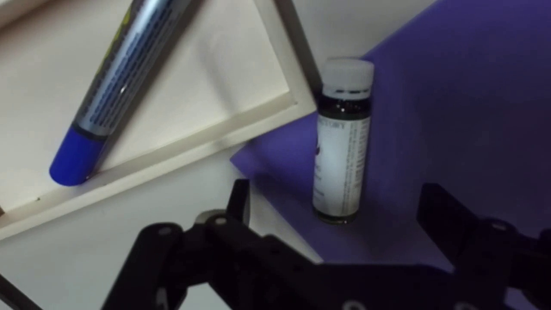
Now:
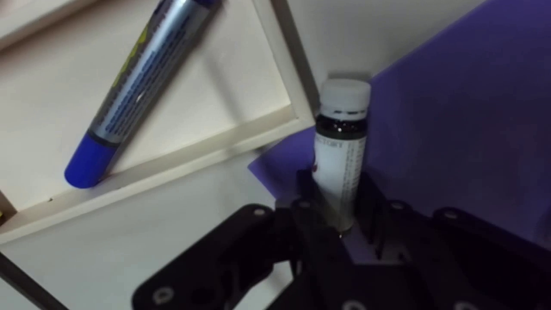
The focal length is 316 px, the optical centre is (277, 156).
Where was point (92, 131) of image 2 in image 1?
[76, 123]
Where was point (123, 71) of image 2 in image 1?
[107, 56]
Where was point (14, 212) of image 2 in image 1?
[2, 213]
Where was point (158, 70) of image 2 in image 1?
[144, 54]
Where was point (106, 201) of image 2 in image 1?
[92, 199]
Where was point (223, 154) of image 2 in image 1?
[216, 145]
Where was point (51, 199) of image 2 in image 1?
[38, 198]
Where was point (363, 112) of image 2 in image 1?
[366, 91]
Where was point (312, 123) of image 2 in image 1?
[314, 108]
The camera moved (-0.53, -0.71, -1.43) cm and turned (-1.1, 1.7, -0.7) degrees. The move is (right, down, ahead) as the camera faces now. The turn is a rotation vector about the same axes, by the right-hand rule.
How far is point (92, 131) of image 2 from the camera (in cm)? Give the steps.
Match in image 1: (76, 123)
Lens distortion: small
Corrected for the turn = (76, 123) rotated by (1.1, -1.7, 0.7) degrees = (63, 114)
Disparity in x = 63 - 92 = -29 px
Pixels from centre = 63 - 277 = -214 px
Depth = (focal length * move right - pixels from centre * move ahead) / disparity = (316 * (-0.53) - (-214) * (-1.43)) / (-29) = (-167.48 - 306.02) / (-29) = -473.5 / (-29) = 16.3 cm
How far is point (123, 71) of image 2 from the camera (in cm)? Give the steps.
Match in image 1: (107, 56)
Lens distortion: small
Corrected for the turn = (107, 56) rotated by (1.1, -1.7, 0.7) degrees = (95, 45)
Disparity in x = 95 - 123 = -28 px
Pixels from centre = 95 - 277 = -182 px
Depth = (focal length * move right - pixels from centre * move ahead) / disparity = (316 * (-0.53) - (-182) * (-1.43)) / (-28) = (-167.48 - 260.26) / (-28) = -427.74 / (-28) = 15.3 cm
